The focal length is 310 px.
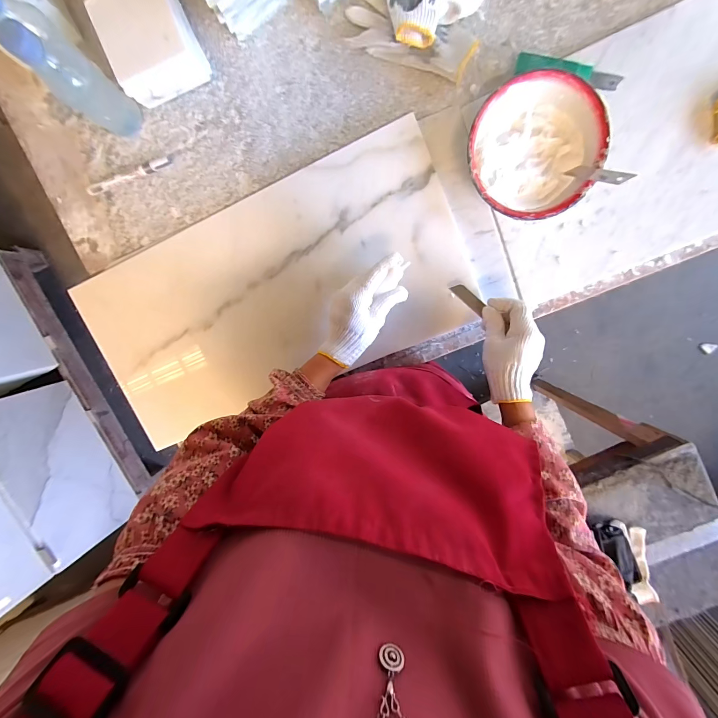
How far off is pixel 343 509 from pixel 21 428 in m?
1.501

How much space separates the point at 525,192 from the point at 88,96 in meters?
0.596

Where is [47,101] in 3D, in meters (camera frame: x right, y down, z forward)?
(-0.489, -0.405, 0.486)

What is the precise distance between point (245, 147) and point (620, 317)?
156.4 cm

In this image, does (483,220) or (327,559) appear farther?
(483,220)

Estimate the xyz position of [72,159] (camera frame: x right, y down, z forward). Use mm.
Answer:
(-456, -318, 492)

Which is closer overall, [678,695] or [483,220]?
[678,695]

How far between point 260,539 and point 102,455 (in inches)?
59.54

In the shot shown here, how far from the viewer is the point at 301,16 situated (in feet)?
1.464

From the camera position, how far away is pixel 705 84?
420 mm

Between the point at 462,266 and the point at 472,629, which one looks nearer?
the point at 472,629

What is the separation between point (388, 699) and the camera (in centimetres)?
13.4

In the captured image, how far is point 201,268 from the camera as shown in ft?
1.573

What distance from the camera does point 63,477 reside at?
1.157m

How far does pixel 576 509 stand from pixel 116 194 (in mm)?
792

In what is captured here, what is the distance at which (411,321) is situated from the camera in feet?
1.578

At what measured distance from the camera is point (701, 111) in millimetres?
426

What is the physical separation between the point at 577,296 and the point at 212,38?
67.9 cm

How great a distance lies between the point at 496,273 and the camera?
474mm

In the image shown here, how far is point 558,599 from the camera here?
162mm

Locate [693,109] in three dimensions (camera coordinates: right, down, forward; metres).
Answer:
(0.463, -0.345, 0.427)

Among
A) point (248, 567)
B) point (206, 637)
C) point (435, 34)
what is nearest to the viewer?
point (206, 637)

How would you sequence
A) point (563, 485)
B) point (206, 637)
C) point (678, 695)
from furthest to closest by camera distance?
point (563, 485) → point (678, 695) → point (206, 637)
